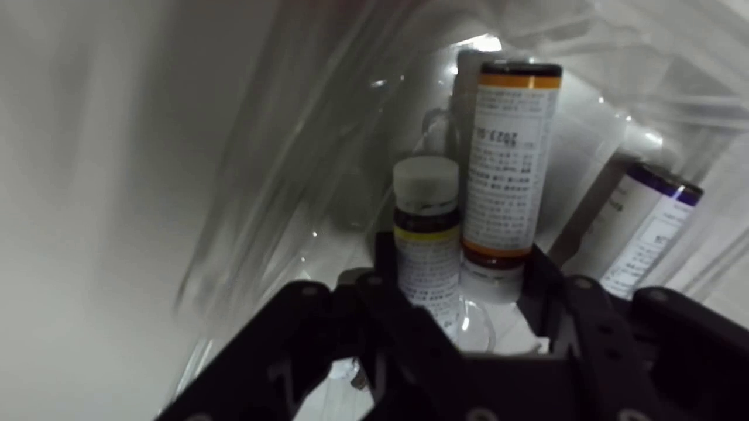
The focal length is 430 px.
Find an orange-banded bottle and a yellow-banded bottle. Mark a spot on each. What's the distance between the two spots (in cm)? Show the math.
Orange-banded bottle: at (508, 163), depth ≈ 13.2 cm
Yellow-banded bottle: at (428, 254), depth ≈ 14.8 cm
Gap in the image plane ≈ 3.8 cm
Depth gap = 14.8 − 13.2 = 1.6 cm
Total distance = √(gap in the image plane² + depth gap²) = √(3.8² + 1.6²) = 4.1 cm
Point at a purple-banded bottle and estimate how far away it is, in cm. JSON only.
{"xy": [646, 228], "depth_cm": 15.2}
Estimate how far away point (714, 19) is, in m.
0.144
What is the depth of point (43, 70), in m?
0.150
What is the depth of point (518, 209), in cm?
13.8
